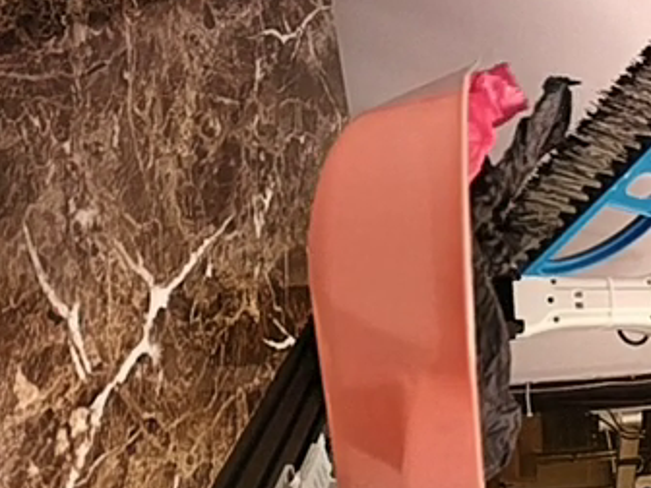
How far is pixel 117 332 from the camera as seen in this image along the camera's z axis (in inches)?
11.42

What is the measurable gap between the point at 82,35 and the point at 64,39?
14 millimetres

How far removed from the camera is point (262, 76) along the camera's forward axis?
47.2 centimetres

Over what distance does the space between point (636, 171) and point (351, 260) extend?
133mm

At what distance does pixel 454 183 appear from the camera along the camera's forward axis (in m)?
0.119

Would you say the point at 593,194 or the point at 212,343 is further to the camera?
the point at 212,343

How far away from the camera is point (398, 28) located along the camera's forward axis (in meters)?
0.717

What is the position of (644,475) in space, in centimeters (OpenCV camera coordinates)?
(44.9, 34.1, 84.1)

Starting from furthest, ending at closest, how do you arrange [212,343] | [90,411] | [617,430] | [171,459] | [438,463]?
[617,430] > [212,343] > [171,459] > [90,411] > [438,463]

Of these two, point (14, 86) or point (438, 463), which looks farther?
point (14, 86)

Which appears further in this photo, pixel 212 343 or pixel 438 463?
pixel 212 343

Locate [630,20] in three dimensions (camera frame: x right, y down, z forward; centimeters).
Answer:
(32.8, -24.5, 64.1)

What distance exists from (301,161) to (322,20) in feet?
0.535

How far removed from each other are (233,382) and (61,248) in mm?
167

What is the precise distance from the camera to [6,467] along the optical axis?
0.213 meters

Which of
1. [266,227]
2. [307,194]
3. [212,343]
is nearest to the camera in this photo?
[212,343]

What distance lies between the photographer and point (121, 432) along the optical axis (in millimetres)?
283

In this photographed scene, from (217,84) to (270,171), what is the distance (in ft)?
0.300

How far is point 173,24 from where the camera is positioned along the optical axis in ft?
1.150

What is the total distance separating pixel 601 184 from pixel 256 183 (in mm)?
277

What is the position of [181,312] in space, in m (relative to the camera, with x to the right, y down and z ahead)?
(-0.076, 0.036, 0.344)

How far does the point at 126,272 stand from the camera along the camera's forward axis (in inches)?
11.86

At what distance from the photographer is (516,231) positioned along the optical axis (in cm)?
23.0
